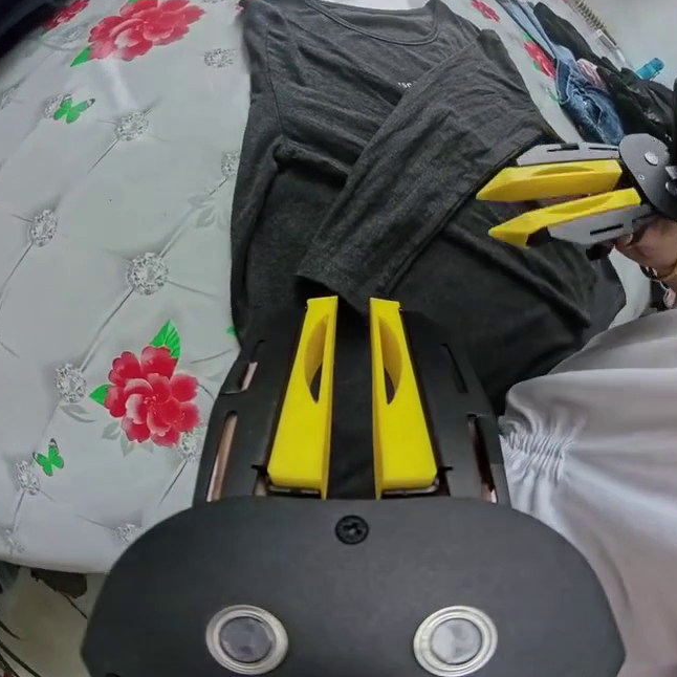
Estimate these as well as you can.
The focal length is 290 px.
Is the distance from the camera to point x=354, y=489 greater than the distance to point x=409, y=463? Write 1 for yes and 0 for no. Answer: 1
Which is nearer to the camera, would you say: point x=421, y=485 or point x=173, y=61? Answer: Point x=421, y=485, it seems.
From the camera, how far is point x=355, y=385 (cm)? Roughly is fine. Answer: Maybe 24 cm.
